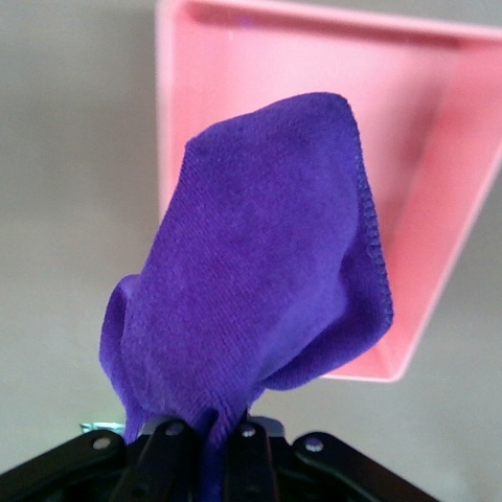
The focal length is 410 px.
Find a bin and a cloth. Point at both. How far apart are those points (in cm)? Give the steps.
Bin: pixel (435, 189), depth ≈ 36.2 cm
Cloth: pixel (257, 282), depth ≈ 14.5 cm
Gap in the image plane ≈ 17.8 cm
Depth gap = 36.2 - 14.5 = 21.7 cm
Straight-line distance = √(gap in the image plane² + depth gap²) = √(17.8² + 21.7²) = 28.1 cm
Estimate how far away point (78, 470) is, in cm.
10.0
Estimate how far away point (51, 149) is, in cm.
38.4
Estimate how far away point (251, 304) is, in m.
0.143
